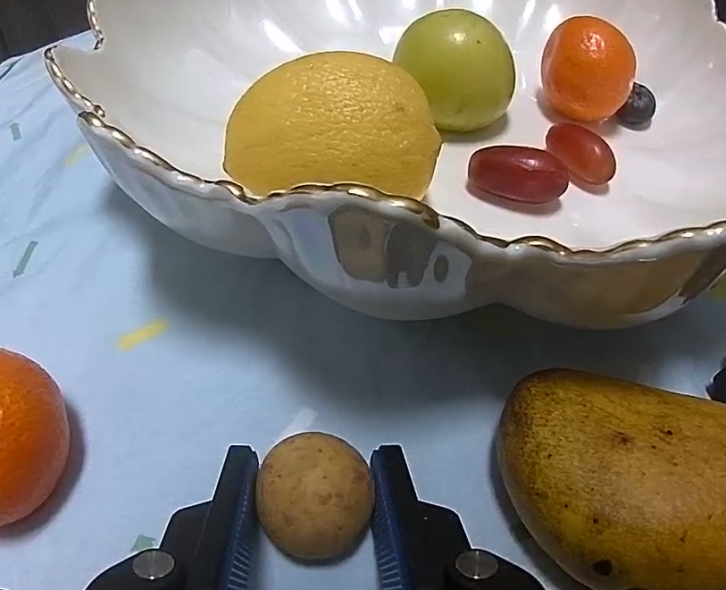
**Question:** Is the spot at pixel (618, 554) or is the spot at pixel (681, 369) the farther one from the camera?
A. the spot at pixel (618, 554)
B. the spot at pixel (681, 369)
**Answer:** B.

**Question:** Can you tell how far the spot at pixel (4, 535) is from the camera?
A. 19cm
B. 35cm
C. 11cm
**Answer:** C.

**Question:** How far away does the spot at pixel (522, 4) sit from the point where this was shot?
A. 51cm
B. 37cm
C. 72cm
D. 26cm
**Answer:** D.

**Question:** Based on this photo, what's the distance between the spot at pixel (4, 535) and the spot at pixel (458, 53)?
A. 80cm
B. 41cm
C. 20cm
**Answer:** C.

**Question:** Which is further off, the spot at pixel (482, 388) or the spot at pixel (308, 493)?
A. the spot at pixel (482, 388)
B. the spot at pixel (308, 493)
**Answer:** A.

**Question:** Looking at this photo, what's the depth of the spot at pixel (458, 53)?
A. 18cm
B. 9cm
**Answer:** A.

